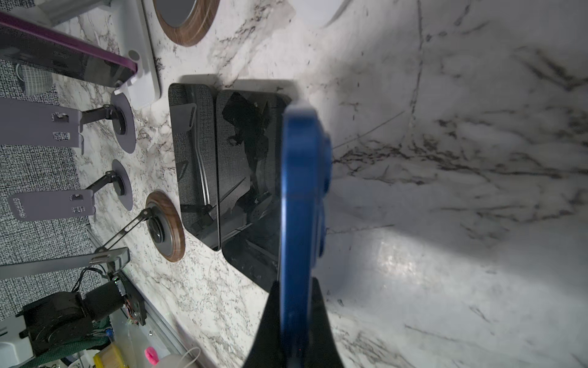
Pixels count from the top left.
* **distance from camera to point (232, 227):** 7 inches
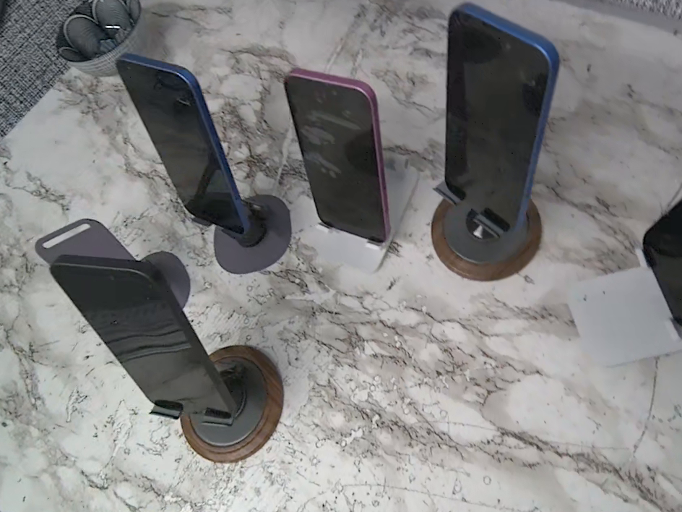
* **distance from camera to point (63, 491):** 17 inches
